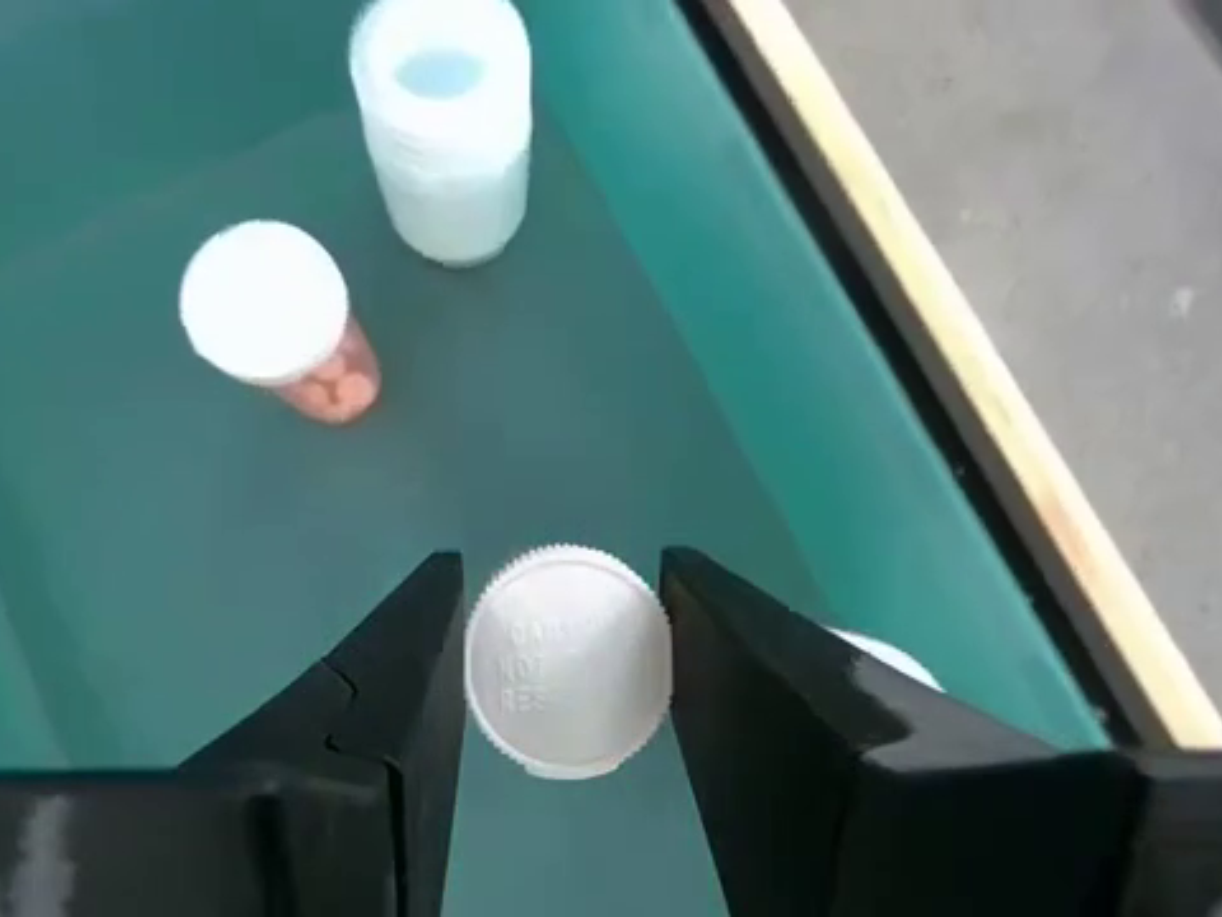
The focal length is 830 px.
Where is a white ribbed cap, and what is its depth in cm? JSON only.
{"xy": [568, 653], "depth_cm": 9.5}
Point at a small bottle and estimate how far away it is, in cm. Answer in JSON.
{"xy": [268, 322], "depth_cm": 13.8}
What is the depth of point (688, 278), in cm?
18.2
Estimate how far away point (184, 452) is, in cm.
19.9
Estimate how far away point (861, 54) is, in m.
1.08
